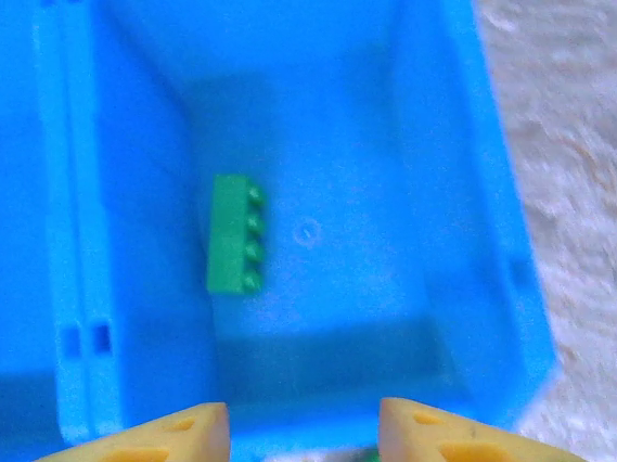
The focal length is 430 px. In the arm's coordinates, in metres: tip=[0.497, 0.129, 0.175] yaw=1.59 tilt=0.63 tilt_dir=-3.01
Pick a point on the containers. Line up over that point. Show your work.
Containers: pixel (496, 216)
Where the gripper would land: (327, 370)
Offset right in the image ≈ 0.060 m
Offset up in the image ≈ 0.056 m
Image right, in the arm's axes = (cos(yaw), sin(yaw)) = (cos(1.59), sin(1.59)) = (-0.019, 1.000)
Image up, in the arm's axes = (-sin(yaw), cos(yaw)) = (-1.000, -0.019)
Move = offset right * image right + offset up * image up = 0.060 * (-0.019, 1.000) + 0.056 * (-1.000, -0.019) = (-0.057, 0.059) m
New position = tip + move = (0.497, 0.129) + (-0.057, 0.059) = (0.440, 0.188) m
Length of the move = sqrt((-0.057)^2 + 0.059^2) = 0.082 m
Lined up already (within 0.02 m)? 0.082 >= 0.02, so no
